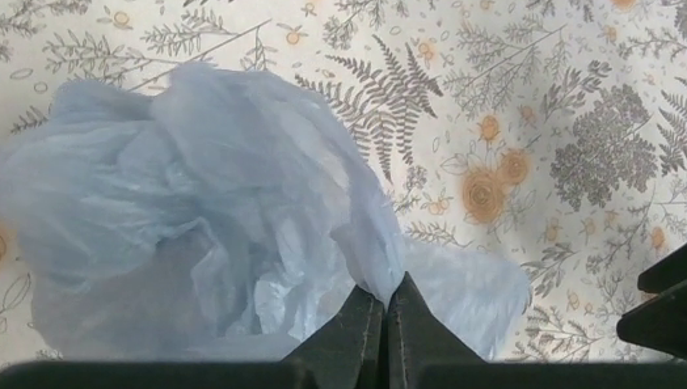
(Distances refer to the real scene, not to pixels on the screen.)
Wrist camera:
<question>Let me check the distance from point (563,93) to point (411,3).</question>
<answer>The distance is about 16.4 cm.</answer>
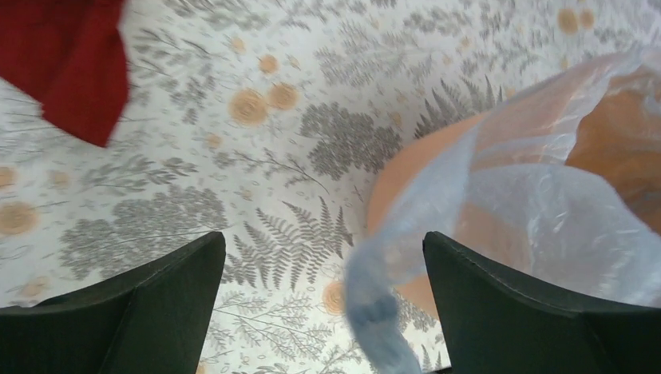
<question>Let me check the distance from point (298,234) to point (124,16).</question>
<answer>The distance is about 28.5 cm.</answer>
